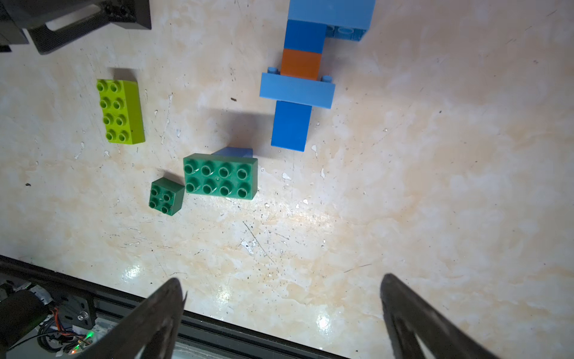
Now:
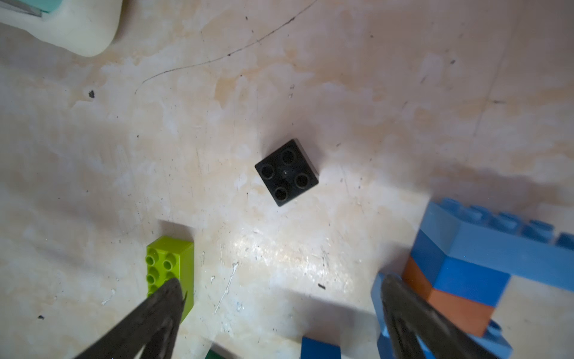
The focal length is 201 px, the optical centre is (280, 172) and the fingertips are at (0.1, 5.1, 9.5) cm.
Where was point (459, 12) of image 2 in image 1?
out of view
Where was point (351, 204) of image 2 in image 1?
[244, 21]
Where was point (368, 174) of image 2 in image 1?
out of view
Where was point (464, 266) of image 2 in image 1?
[300, 25]
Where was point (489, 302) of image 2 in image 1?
[317, 50]
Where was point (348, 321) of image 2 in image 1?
[254, 125]
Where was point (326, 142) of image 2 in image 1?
out of view
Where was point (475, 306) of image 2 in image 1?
[310, 55]
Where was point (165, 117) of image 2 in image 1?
out of view
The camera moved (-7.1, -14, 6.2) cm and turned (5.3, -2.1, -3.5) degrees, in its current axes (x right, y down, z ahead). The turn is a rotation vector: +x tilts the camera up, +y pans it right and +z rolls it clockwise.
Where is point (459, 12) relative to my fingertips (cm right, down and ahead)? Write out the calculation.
Match in image 1: out of view, so can't triangulate
Depth: about 11.5 cm
Right of the camera: about 10.3 cm
Down from the camera: about -8.6 cm
Offset = (right, down, depth) - fingertips = (10.3, -8.6, 11.5) - (0.1, 5.1, 9.5) = (10.2, -13.7, 2.0) cm
Between the fingers? no
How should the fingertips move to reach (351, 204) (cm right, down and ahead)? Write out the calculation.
Match in image 1: (244, 21)
Lens distortion: small, but non-square pixels can throw off triangulation
Depth: about 14.6 cm
Right of the camera: about 5.2 cm
Down from the camera: about 2.1 cm
Offset = (right, down, depth) - fingertips = (5.2, 2.1, 14.6) - (0.1, 5.1, 9.5) = (5.1, -3.0, 5.1) cm
Between the fingers? no
